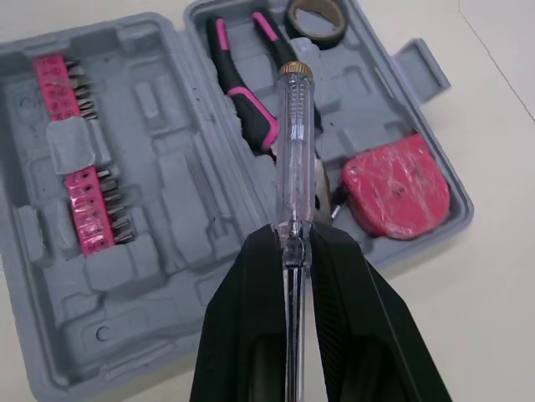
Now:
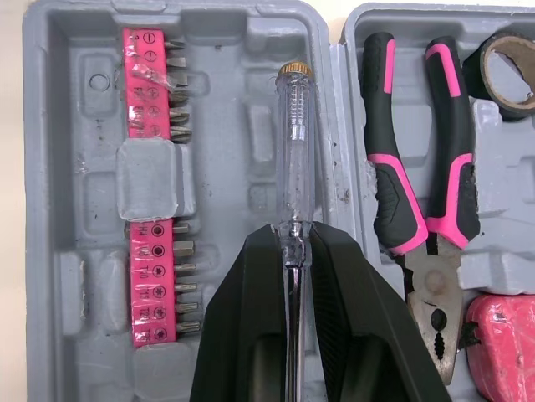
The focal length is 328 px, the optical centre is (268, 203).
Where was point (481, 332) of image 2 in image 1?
[347, 186]
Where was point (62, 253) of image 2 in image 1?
[19, 207]
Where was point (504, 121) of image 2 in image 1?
[321, 49]
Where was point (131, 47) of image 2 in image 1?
[41, 68]
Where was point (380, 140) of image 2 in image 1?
[230, 79]
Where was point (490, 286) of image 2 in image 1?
[344, 154]
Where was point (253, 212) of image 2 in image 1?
[159, 155]
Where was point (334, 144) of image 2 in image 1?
[194, 88]
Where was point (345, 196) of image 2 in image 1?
[211, 117]
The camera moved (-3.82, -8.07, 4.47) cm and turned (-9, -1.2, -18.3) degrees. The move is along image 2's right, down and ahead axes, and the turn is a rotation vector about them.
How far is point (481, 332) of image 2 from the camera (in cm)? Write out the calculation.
Same point in image 1: (347, 186)
Lens distortion: small
Without the rotation = (347, 186) rotated by (9, 1.2, 18.3) degrees = (365, 162)
Parallax in y = 162 - 332 = -170 px
Pixels from centre = 162 - 203 = -41 px
Depth = (focal length * move down - pixels from centre * move ahead) / parallax = (328 * (-8.07) - (-41) * 4.47) / (-170) = (-2646.96 - (-183.27)) / (-170) = -2463.69 / (-170) = 14.5 cm
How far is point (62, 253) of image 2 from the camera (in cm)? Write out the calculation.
Same point in image 1: (19, 207)
Lens distortion: small
Without the rotation = (19, 207) rotated by (9, 1.2, 18.3) degrees = (42, 77)
Parallax in y = 77 - 253 = -176 px
Pixels from centre = 77 - 203 = -126 px
Depth = (focal length * move down - pixels from centre * move ahead) / parallax = (328 * (-8.07) - (-126) * 4.47) / (-176) = (-2646.96 - (-563.22)) / (-176) = -2083.74 / (-176) = 11.8 cm
